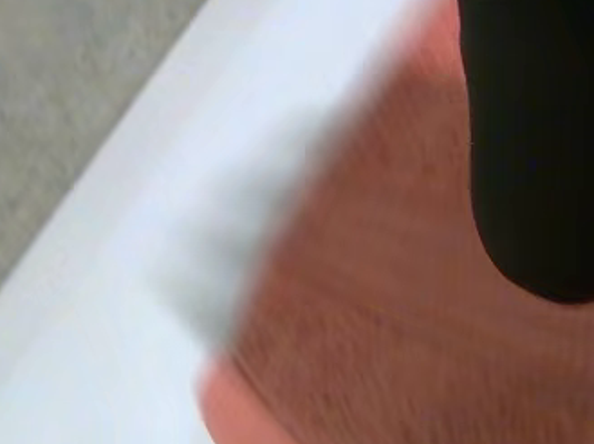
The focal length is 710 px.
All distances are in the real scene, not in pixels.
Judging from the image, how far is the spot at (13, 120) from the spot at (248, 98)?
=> Roughly 235 millimetres
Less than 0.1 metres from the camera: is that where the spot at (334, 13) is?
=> No
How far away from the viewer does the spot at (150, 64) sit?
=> Roughly 525 millimetres
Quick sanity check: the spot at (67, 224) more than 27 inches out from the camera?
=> No
